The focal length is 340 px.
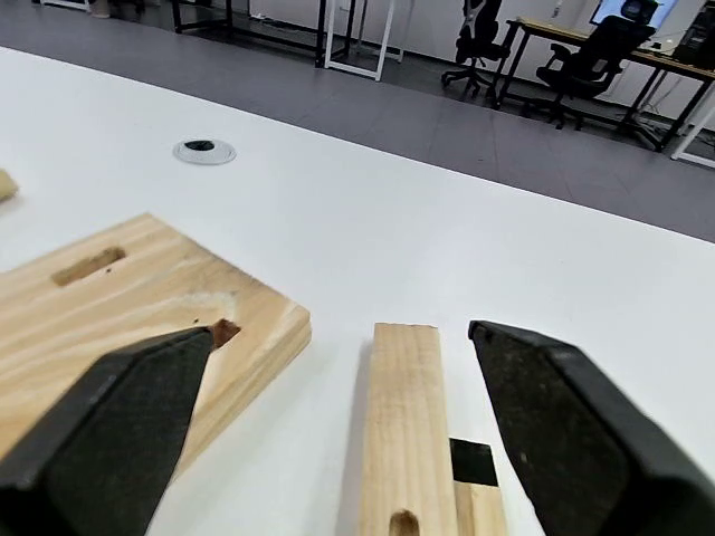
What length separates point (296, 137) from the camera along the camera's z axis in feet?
1.26

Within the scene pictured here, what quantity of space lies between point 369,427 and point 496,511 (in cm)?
5.8

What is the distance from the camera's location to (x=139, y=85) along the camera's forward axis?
0.42 meters

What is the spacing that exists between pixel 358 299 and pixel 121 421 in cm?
17.3

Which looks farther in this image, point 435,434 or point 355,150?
point 355,150

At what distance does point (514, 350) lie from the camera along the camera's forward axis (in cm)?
7.8

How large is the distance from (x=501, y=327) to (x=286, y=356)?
114 mm

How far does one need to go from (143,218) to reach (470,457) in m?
0.22

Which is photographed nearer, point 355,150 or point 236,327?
point 236,327

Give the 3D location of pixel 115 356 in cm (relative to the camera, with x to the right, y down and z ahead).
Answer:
(-4.6, 1.2, 6.6)

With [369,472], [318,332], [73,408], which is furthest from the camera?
[318,332]

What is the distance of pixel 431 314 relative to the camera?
8.96 inches

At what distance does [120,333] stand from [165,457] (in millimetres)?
100

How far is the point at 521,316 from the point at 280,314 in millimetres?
170

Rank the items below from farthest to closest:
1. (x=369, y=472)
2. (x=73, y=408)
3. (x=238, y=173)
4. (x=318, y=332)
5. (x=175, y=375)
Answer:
1. (x=238, y=173)
2. (x=318, y=332)
3. (x=369, y=472)
4. (x=175, y=375)
5. (x=73, y=408)

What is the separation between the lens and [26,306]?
153mm

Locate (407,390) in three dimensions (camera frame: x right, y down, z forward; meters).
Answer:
(0.025, 0.043, 0.153)

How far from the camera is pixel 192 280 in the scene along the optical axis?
0.18 metres

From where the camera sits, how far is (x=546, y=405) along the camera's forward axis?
0.07 meters

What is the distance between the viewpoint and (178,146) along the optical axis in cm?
33.7

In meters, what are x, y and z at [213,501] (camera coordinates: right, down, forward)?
(-0.054, 0.081, 0.133)

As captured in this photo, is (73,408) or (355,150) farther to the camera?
(355,150)

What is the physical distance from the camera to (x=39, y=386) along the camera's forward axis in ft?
0.43
